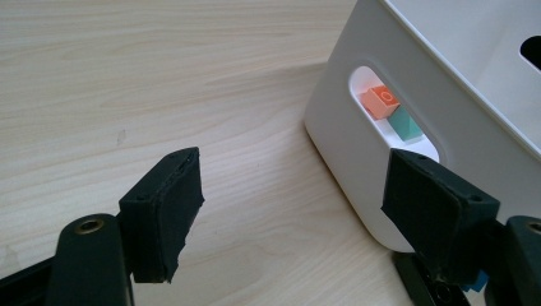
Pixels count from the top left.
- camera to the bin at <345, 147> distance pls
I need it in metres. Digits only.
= 0.226
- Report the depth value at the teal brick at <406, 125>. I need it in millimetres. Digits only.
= 299
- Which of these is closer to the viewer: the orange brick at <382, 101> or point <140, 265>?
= point <140, 265>
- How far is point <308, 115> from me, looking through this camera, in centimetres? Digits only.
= 26.5
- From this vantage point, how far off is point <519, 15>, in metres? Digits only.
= 0.295
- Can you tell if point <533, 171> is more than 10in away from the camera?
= no
